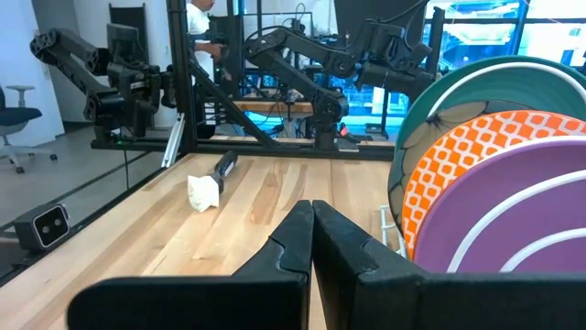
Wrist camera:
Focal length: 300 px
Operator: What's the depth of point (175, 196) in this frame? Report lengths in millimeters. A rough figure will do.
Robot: 547 millimetres
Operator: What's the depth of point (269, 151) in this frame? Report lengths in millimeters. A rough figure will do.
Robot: 778 millimetres
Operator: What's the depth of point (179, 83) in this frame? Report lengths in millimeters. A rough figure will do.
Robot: 735 millimetres
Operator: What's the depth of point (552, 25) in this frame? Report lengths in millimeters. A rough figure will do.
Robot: 3727 millimetres
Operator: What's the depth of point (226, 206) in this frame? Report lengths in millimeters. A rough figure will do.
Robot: 511 millimetres
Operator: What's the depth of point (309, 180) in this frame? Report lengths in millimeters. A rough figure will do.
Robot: 626 millimetres
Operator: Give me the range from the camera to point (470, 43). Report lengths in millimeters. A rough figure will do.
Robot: 4157 millimetres
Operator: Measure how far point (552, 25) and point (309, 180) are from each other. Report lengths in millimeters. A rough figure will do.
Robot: 4822 millimetres
